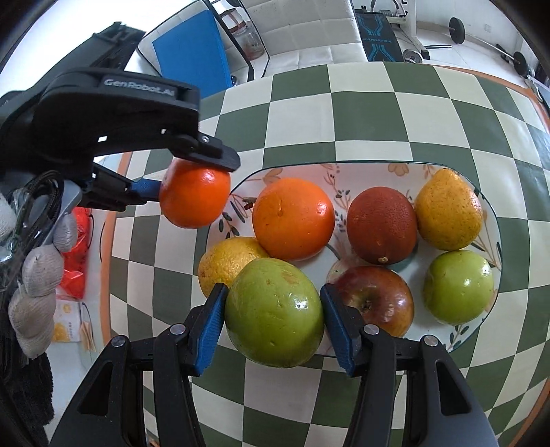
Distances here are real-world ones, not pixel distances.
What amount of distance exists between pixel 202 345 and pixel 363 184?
0.533 feet

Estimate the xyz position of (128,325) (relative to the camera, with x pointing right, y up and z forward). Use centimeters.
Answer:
(-25.1, -15.9, 27.7)

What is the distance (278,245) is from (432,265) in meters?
0.11

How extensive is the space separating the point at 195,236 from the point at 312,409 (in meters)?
0.23

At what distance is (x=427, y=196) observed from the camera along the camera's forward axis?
0.372 ft

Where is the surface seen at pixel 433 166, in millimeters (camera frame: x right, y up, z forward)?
(132, 55, 131)

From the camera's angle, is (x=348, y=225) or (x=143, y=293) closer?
(x=348, y=225)

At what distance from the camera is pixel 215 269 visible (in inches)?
5.69

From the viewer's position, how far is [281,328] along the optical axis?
3.39 inches

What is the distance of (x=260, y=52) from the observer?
30.04 inches

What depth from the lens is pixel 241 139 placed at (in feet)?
0.79

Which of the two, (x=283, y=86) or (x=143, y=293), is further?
(x=143, y=293)

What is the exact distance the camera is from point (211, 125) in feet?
0.88

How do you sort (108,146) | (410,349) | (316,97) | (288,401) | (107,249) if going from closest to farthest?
(410,349) < (108,146) < (288,401) < (316,97) < (107,249)

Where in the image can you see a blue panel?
(193, 58)

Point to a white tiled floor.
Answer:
[467,54]

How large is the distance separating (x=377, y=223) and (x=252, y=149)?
0.553ft

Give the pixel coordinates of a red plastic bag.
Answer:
[74,261]

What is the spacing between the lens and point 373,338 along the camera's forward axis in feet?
0.22

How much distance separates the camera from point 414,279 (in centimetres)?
14.3

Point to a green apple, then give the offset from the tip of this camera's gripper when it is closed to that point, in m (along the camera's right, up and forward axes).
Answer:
(273,317), offset (-0.001, 0.000, -0.042)

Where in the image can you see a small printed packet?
(69, 325)

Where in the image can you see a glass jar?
(249,35)
